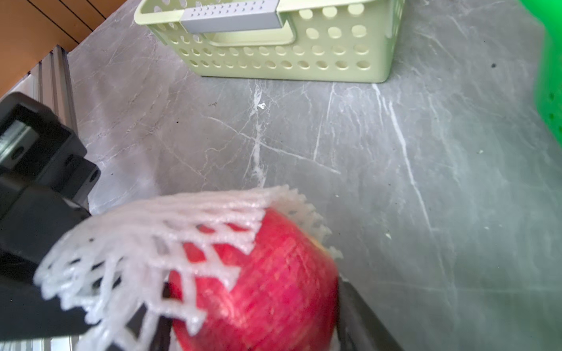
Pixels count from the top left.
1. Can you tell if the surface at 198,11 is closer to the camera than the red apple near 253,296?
No.
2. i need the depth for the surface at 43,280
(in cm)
9.1 cm.
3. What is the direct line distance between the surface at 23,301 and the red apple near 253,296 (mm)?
My estimate is 80 mm.
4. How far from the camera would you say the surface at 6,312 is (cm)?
It's about 8.5 cm away.
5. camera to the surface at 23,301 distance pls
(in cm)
The surface at 23,301 sits about 8.7 cm away.
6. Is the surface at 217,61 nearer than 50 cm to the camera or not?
Yes.
